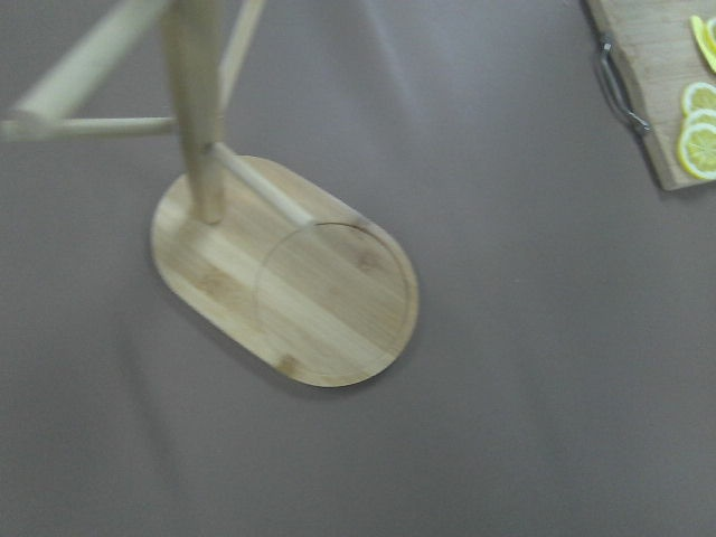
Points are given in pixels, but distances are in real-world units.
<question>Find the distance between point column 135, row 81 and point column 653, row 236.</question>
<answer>Approximately 47.9 cm.</answer>
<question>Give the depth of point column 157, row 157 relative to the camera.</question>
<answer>40.9 cm.</answer>
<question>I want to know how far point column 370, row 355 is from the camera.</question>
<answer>Roughly 39.6 cm.</answer>
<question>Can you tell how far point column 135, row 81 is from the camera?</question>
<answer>Maybe 42.1 cm.</answer>
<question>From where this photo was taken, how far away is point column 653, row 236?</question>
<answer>Looks like 49.0 cm.</answer>
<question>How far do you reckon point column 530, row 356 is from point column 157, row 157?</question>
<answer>The distance is about 34.2 cm.</answer>
